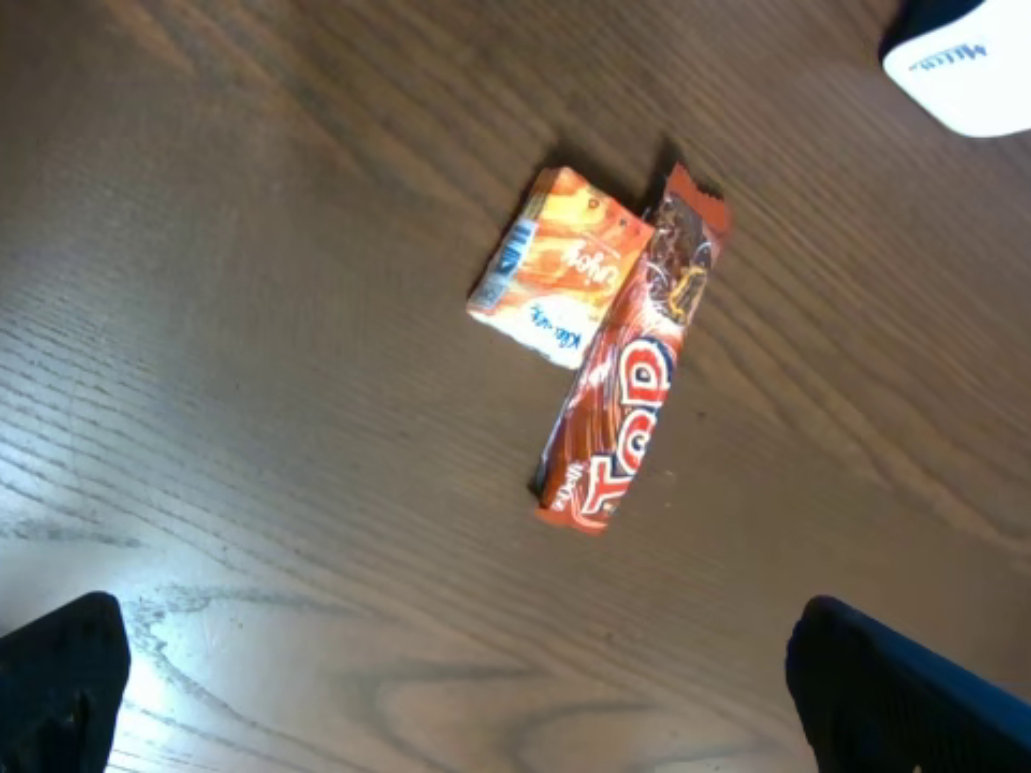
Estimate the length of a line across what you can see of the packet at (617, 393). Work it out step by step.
Actual size ≈ 16.7 cm
Edge pixels: (564, 524), (700, 194)
Size in the image = √((700 - 564)² + (524 - 194)²) = 357 px
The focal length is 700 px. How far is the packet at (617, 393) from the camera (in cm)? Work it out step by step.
Distance from the camera = focal length · actual size / size in the image = 700 · 16.7 / 357 = 32.7 cm
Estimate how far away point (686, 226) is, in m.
0.318
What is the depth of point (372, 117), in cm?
28.6
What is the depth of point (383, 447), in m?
0.321
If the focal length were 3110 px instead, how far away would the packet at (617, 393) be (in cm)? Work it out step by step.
Distance from the camera = focal length · actual size / size in the image = 3110 · 16.7 / 357 = 145.5 cm
